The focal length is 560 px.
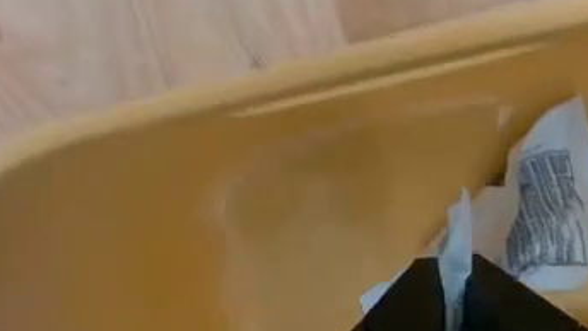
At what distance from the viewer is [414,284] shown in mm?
86

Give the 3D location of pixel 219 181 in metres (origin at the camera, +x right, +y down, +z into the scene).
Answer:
(-0.018, 0.004, 0.147)

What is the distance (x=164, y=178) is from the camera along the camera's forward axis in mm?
132

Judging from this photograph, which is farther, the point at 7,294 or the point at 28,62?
the point at 28,62

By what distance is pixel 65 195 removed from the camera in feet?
0.333

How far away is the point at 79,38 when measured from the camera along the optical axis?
0.152 meters

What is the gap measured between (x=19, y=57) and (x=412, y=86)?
0.328 ft

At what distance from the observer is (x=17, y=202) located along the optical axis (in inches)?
3.62

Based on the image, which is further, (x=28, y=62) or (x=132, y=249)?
(x=28, y=62)

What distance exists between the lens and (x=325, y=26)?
143 millimetres

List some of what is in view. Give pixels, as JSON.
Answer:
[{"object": "white packet", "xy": [453, 241]}]

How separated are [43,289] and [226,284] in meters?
0.055

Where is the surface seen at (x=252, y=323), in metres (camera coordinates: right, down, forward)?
(-0.011, 0.044, 0.156)

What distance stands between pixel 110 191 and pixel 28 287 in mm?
22

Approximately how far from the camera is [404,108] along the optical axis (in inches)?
5.36

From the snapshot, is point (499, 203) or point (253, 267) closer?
point (499, 203)

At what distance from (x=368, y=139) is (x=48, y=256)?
7.4 cm

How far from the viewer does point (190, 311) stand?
147 mm
